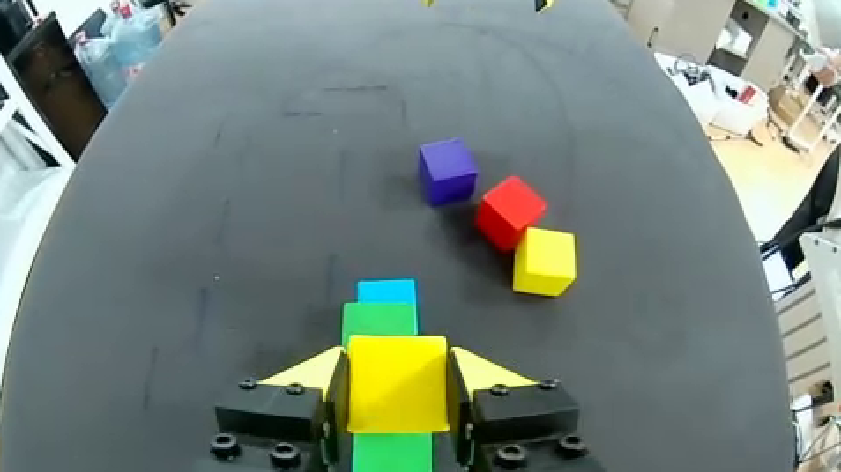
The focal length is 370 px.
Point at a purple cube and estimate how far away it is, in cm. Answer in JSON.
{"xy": [446, 169], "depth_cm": 23.3}
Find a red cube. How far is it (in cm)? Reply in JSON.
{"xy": [510, 208], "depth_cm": 21.6}
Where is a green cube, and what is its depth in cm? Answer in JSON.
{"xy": [385, 458], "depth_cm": 11.9}
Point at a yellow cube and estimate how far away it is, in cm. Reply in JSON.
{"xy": [542, 266], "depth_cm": 19.5}
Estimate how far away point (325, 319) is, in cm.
21.0
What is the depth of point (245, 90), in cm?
33.1
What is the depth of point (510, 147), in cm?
28.4
